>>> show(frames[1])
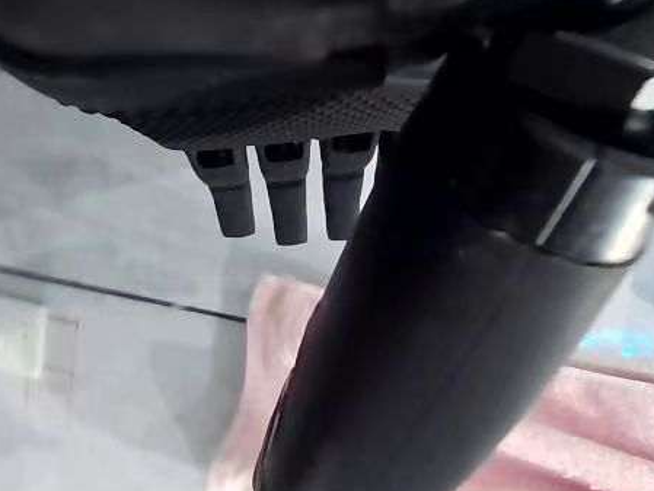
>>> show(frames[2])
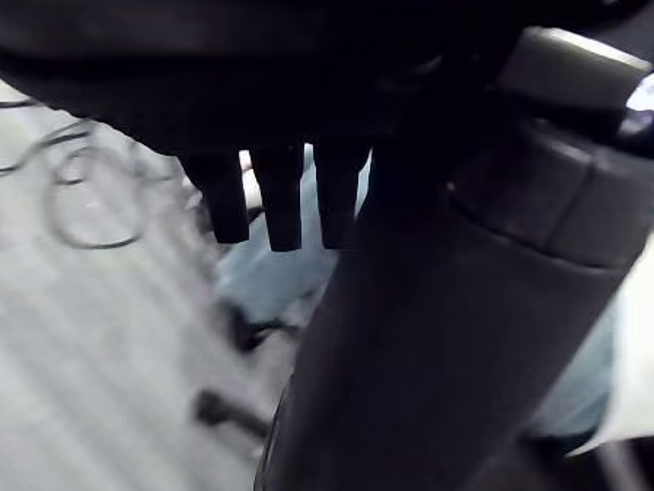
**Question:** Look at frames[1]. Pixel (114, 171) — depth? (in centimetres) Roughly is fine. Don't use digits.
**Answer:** Forty-eight centimetres

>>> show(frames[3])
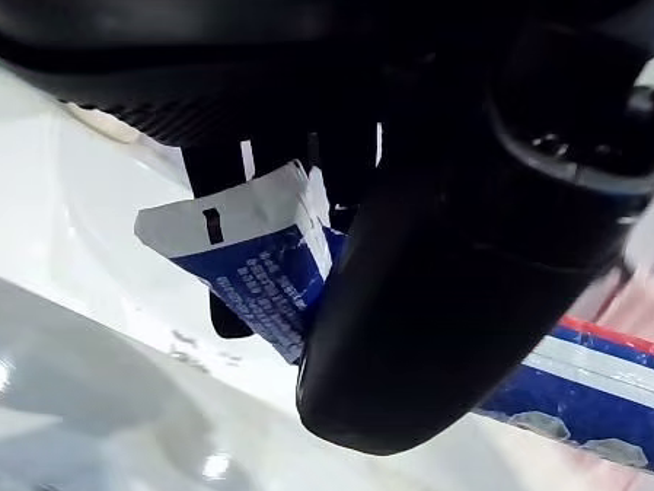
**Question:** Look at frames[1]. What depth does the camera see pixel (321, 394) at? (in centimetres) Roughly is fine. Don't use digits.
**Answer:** Six centimetres

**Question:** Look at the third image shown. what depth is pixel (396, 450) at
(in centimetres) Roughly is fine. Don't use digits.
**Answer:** Eight centimetres

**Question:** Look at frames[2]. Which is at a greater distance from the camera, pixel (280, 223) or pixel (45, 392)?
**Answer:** Pixel (45, 392)

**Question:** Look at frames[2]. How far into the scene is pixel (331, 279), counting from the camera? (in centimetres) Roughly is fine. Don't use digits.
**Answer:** Seven centimetres

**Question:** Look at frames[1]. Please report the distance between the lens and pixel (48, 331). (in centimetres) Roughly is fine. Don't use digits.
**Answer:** Fifty centimetres

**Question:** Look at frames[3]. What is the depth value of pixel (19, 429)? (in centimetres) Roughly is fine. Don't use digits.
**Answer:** Twelve centimetres

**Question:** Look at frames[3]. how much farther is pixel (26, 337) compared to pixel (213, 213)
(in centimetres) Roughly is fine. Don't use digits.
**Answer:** Six centimetres

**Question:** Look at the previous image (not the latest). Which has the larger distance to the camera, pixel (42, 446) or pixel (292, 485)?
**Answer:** Pixel (42, 446)

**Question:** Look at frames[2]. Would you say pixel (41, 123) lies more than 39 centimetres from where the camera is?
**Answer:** Yes

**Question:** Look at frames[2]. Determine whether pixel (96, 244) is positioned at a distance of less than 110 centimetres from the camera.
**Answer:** Yes

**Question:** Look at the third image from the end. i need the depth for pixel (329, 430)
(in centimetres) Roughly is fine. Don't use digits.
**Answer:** Six centimetres

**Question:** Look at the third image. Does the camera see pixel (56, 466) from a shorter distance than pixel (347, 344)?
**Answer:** No

